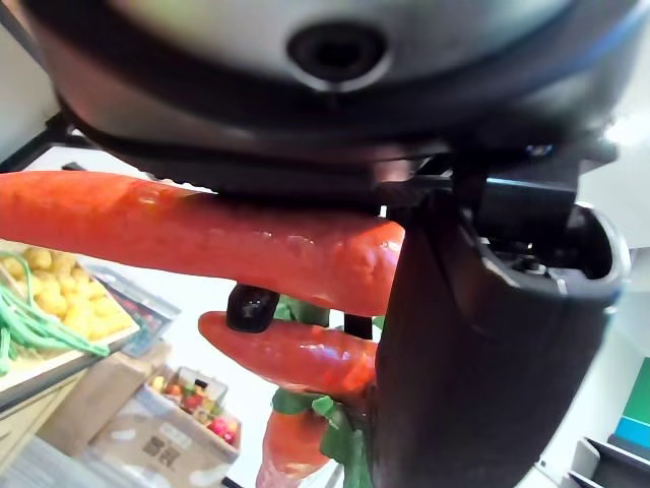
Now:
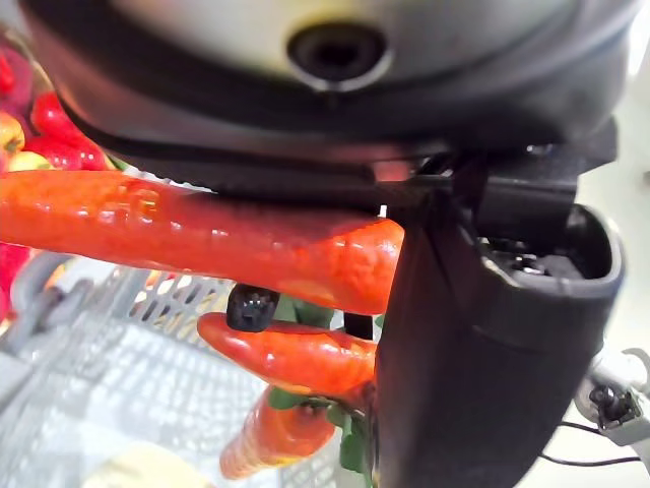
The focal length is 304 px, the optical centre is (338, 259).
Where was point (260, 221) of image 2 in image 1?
moved
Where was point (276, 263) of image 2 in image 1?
moved
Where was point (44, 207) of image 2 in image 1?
moved
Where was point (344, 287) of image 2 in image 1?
moved
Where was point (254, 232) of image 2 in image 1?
moved
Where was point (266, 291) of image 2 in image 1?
on the gripper
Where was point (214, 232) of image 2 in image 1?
moved
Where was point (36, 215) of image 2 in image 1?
moved
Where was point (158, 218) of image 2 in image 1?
moved
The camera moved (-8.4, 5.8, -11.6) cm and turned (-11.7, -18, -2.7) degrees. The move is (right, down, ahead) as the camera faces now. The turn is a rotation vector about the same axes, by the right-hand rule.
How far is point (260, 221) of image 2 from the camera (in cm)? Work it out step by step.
In image 1: it moved, so can't triangulate
Estimated depth: about 8.8 cm
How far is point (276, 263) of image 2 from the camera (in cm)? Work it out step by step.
In image 1: it moved, so can't triangulate
Estimated depth: about 8.8 cm
